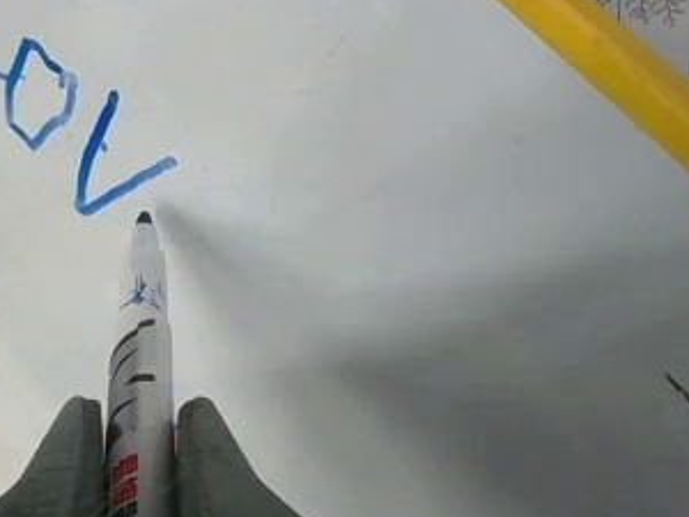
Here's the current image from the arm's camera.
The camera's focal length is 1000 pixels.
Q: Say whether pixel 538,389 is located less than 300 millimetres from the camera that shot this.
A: yes
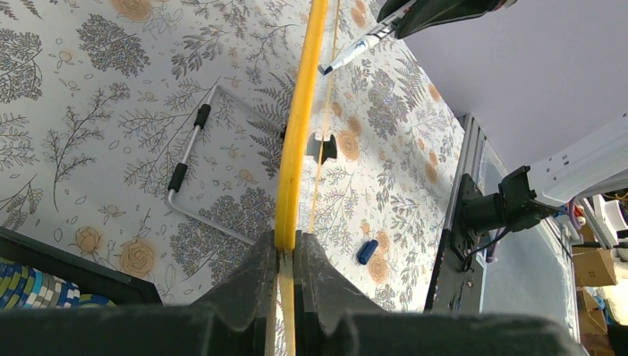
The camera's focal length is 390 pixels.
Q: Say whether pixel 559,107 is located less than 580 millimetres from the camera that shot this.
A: no
